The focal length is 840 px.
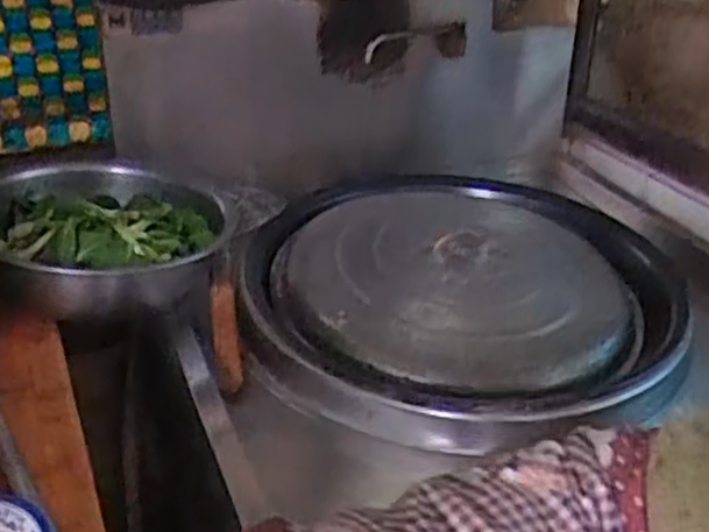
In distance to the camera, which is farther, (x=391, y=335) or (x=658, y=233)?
(x=658, y=233)

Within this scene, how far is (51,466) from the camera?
87.0 centimetres

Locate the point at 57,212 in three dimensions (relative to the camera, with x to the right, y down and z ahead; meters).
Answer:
(-0.410, -0.074, 1.156)

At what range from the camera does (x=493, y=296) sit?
1.25m

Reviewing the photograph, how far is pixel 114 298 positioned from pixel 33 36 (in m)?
0.65

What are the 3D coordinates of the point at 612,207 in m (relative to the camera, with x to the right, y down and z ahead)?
(0.476, -0.107, 1.542)

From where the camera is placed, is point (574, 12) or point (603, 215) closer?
point (603, 215)

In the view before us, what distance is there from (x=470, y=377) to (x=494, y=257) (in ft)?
0.75

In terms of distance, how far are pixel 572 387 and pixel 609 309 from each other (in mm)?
194

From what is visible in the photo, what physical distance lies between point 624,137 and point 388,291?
1.20 meters

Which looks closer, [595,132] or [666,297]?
[666,297]

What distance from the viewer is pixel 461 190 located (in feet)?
5.07

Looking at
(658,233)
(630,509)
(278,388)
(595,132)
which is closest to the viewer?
(630,509)

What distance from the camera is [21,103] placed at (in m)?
1.55

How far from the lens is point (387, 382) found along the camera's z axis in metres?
1.07

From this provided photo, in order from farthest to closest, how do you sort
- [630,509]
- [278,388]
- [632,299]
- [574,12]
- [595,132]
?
[595,132], [574,12], [632,299], [278,388], [630,509]

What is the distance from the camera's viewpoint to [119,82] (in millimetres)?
1446

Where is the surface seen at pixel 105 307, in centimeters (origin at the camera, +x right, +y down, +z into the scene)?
(-33.8, 5.7, 113.9)

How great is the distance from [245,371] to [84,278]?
0.25m

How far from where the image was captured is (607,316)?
4.139 ft

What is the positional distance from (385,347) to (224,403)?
0.757ft

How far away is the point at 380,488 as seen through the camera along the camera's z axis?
3.529 ft

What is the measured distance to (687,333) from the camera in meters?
1.20
